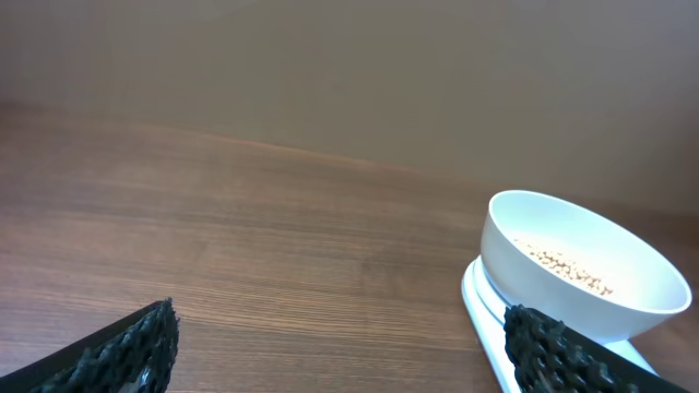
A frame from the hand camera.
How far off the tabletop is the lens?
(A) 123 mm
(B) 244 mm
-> (B)
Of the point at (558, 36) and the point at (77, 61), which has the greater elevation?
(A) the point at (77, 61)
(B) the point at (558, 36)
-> (B)
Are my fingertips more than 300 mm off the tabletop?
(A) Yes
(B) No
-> (B)
